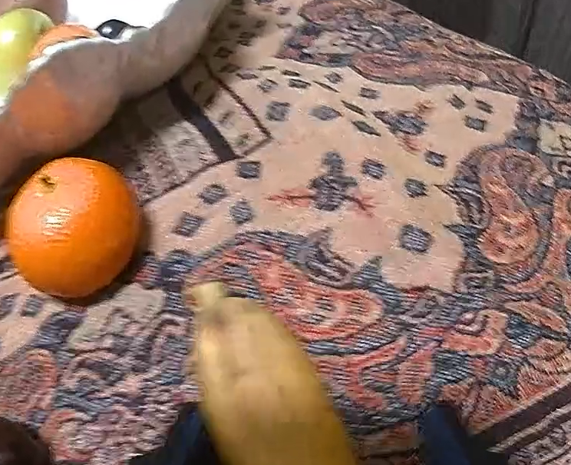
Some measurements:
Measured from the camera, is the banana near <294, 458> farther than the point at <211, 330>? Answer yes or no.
No.

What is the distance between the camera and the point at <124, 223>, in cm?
About 14.2 cm.

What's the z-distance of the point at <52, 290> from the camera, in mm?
About 137 mm from the camera.

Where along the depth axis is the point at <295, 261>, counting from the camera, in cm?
I'd estimate 15.2 cm.

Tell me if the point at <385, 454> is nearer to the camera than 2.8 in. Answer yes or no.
No.

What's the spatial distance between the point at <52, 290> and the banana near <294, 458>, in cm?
About 9.4 cm.

